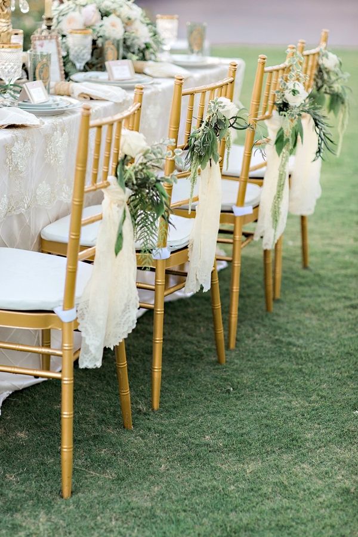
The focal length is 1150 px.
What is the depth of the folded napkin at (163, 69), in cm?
489.7
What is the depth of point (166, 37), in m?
5.605
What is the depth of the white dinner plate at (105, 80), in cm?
453.0
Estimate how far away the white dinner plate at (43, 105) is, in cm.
368.2
